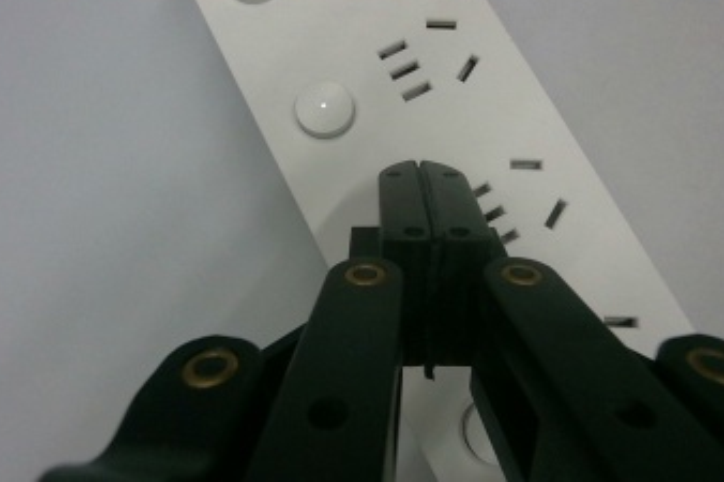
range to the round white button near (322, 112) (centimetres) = 11.2
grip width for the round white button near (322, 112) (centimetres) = 1.5
